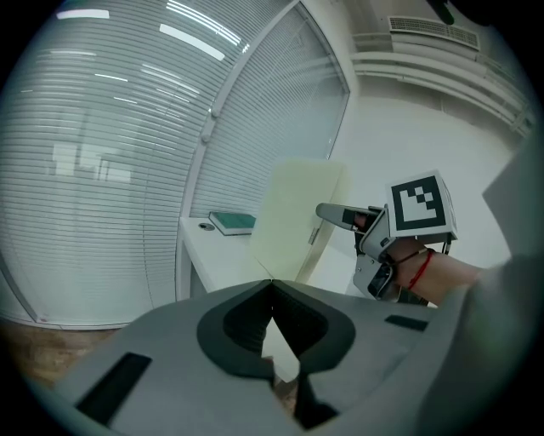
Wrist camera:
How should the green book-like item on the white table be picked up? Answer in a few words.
Grip it firmly by its edges.
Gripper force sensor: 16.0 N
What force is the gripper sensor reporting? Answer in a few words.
16.0 N
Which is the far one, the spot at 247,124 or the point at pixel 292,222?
The spot at 247,124, by depth.
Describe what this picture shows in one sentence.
Seen past a grey and black gripper, a hand wearing a device with a black-and-white square marker reaches toward a pale yellow object at a white table, with glass and closed white blinds behind.
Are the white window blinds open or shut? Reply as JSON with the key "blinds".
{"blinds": "shut"}
